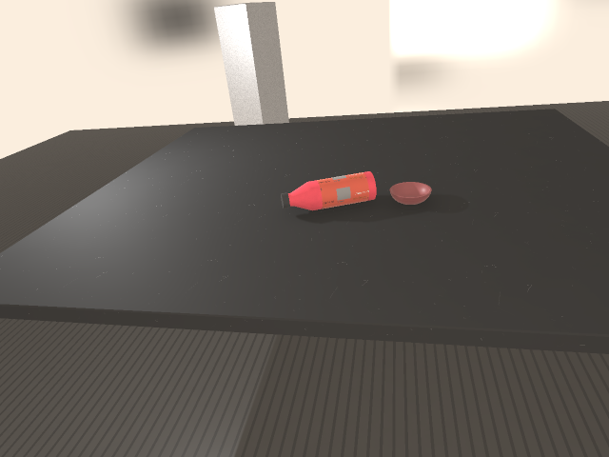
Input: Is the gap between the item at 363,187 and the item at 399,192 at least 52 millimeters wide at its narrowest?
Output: No
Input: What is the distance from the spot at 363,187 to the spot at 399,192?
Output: Approx. 85 millimeters
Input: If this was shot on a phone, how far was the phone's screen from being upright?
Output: Approx. 28 deg
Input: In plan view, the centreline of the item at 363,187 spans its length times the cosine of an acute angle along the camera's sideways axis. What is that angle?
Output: Approx. 12 deg
